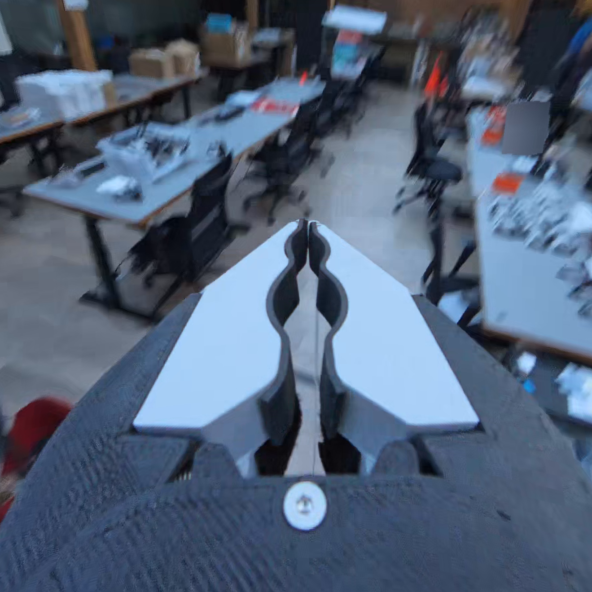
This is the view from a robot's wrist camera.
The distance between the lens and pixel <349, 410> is 0.07 m.
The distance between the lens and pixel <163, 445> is 0.07 m.
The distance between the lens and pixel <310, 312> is 2.55 m.
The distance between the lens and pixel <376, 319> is 0.09 m.
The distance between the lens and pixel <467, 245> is 2.01 m.
